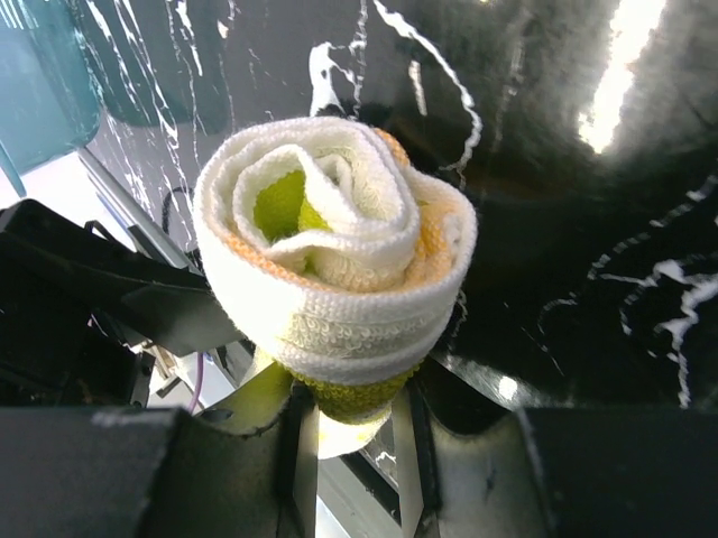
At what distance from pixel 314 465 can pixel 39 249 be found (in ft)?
0.452

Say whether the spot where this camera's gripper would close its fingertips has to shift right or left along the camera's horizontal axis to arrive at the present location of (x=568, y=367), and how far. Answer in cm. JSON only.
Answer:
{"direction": "right", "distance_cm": 4.9}

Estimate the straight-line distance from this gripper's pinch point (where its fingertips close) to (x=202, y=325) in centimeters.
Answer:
9.4

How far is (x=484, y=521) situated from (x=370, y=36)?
3.83 inches

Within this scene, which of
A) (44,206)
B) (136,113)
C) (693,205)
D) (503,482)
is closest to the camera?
(503,482)

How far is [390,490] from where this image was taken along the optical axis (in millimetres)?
253

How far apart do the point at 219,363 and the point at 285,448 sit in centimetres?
40.7

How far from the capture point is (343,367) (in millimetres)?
84

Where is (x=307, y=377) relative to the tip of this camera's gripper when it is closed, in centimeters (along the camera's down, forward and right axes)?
(0.2, -6.0, -1.0)

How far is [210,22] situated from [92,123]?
24.6 centimetres

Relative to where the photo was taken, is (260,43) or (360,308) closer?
(360,308)

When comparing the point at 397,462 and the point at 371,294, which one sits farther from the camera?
the point at 397,462

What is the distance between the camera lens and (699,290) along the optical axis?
0.232 ft

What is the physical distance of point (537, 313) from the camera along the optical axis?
100mm

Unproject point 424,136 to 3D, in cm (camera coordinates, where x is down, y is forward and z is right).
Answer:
(-3.2, 10.1, 1.4)

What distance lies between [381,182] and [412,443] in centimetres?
5.1

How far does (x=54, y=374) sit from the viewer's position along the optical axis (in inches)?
6.55

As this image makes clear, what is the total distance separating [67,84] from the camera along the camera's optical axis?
0.318 meters

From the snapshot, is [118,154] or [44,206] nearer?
[44,206]

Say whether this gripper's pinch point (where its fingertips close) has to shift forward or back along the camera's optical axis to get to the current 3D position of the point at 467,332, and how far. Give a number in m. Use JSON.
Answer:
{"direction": "back", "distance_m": 0.027}

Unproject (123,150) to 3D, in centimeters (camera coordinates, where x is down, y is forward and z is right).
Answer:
(-10.4, 36.7, -20.2)

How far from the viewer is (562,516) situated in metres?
0.031

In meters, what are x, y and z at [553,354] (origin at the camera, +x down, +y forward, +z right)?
(0.019, 0.102, 0.044)

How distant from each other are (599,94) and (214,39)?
13.8 centimetres

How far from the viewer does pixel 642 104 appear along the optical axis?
65mm

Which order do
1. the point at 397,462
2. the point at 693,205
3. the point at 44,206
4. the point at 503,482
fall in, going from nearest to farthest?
the point at 503,482 → the point at 693,205 → the point at 397,462 → the point at 44,206

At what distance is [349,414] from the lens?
11.0cm
